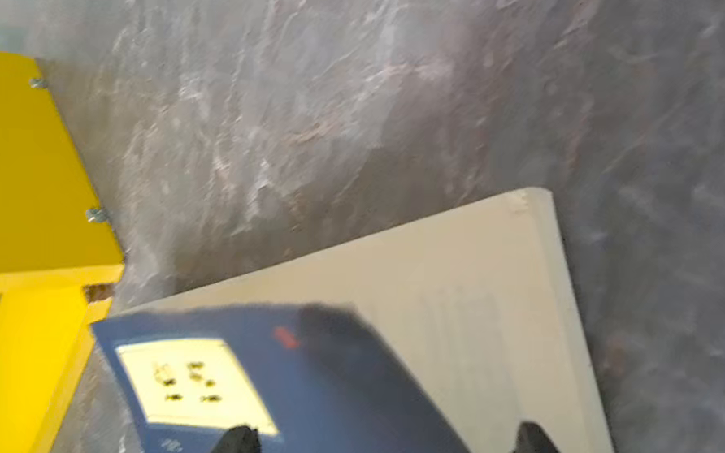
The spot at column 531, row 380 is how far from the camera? 130 mm.
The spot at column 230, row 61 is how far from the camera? 225 mm.
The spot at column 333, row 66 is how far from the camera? 185 mm.
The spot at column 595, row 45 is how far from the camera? 121 mm.
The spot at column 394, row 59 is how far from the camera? 166 mm.
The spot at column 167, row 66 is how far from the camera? 260 mm.
